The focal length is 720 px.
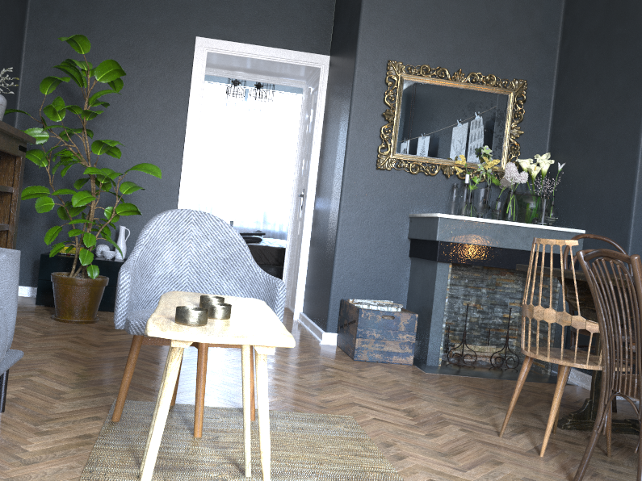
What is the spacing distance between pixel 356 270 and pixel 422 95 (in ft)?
4.35

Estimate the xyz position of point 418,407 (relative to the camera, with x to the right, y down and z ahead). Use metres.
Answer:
(0.46, 0.79, 3.41)

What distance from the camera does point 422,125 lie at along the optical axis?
509 centimetres

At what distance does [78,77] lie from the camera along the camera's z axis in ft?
15.6

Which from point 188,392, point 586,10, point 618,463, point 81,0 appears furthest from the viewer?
point 81,0

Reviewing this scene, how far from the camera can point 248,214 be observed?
10586mm

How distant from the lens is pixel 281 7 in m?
6.04

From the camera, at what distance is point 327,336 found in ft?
16.4

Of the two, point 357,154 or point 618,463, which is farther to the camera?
point 357,154

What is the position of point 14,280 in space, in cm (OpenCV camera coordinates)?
(-109, 14, 251)

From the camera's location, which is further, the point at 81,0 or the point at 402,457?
the point at 81,0

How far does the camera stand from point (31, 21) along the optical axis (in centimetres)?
569

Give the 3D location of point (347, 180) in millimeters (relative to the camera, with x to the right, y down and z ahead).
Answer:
(186, -422, 5026)

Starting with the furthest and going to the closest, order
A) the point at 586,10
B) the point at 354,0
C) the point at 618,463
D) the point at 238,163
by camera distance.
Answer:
the point at 238,163 > the point at 354,0 > the point at 586,10 > the point at 618,463

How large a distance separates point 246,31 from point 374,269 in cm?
239

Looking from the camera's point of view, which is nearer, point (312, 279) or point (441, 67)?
point (441, 67)

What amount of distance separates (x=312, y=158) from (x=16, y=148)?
2593 millimetres

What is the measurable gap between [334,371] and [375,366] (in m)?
0.39

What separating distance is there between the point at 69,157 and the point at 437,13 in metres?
2.76

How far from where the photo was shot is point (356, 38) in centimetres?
506

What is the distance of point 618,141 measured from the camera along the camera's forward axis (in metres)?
4.42

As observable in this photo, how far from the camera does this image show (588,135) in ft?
15.6

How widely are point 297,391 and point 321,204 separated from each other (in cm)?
252
